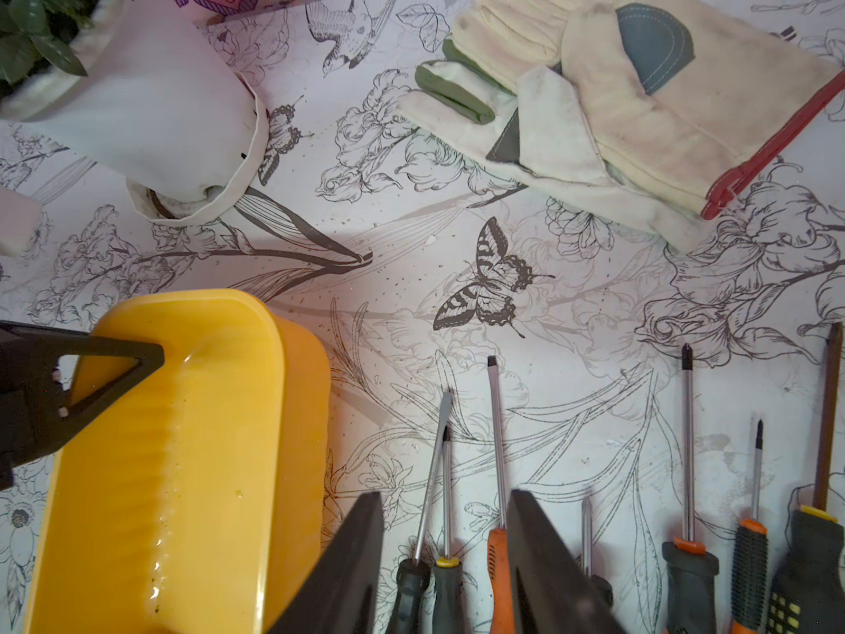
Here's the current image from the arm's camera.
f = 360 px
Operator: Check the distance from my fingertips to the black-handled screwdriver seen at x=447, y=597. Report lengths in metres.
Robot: Roughly 0.158 m.
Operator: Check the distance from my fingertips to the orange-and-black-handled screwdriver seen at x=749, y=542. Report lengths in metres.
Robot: Roughly 0.194 m.
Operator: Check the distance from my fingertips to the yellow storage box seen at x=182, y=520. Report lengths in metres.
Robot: Roughly 0.286 m.
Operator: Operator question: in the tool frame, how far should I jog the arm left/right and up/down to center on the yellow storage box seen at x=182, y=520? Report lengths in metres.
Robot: Left 0.201 m and down 0.168 m.
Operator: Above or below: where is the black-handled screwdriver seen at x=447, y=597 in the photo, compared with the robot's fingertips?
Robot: Below.
